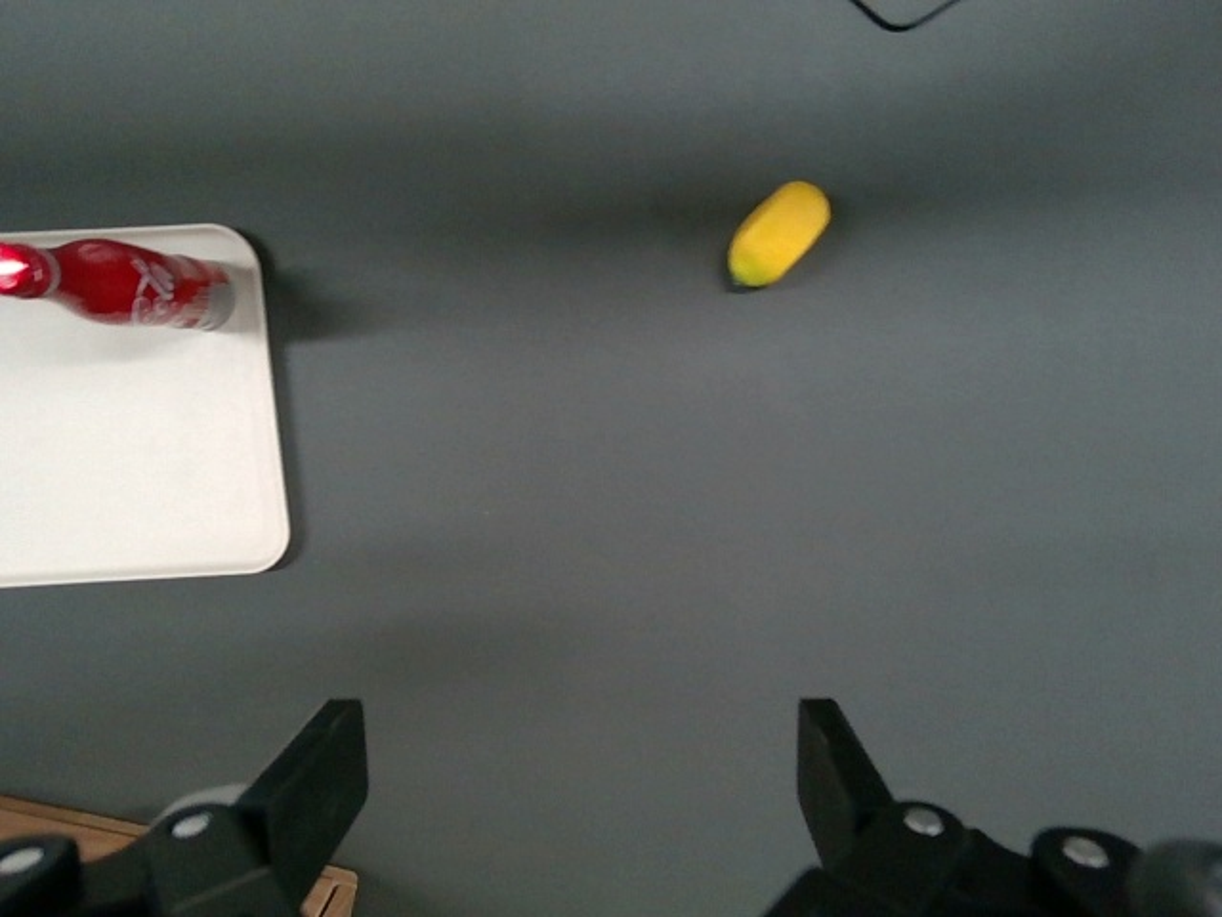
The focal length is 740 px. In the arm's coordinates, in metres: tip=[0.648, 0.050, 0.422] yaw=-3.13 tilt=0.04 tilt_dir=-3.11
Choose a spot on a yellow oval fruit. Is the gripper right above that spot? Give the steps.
Yellow oval fruit: pixel (787, 224)
Where the gripper would land: (590, 457)
Error right in the picture ≈ 0.142 m
Error up in the picture ≈ 0.168 m
Picture right, in the arm's axes = (cos(yaw), sin(yaw)) = (cos(-3.13), sin(-3.13)) = (-1.000, -0.012)
Picture up, in the arm's axes = (-sin(yaw), cos(yaw)) = (0.012, -1.000)
Move = error right × picture right + error up × picture up = 0.142 × (-1.000, -0.012) + 0.168 × (0.012, -1.000) = (-0.140, -0.170) m
New position = tip + move = (0.648, 0.050) + (-0.140, -0.170) = (0.508, -0.120) m
Distance to move = √((-0.140)² + (-0.170)²) = 0.220 m
Lined up (within 0.02 m)? 0.220 ≥ 0.02, so no
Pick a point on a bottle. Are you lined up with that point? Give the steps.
Bottle: pixel (111, 281)
Where the gripper would land: (590, 457)
Error right in the picture ≈ -0.279 m
Error up in the picture ≈ 0.127 m
Picture right, in the arm's axes = (cos(yaw), sin(yaw)) = (cos(-3.13), sin(-3.13)) = (-1.000, -0.012)
Picture up, in the arm's axes = (-sin(yaw), cos(yaw)) = (0.012, -1.000)
Move = error right × picture right + error up × picture up = -0.279 × (-1.000, -0.012) + 0.127 × (0.012, -1.000) = (0.281, -0.124) m
New position = tip + move = (0.648, 0.050) + (0.281, -0.124) = (0.929, -0.074) m
Distance to move = √(0.281² + (-0.124)²) = 0.307 m
Lined up (within 0.02 m)? 0.307 ≥ 0.02, so no
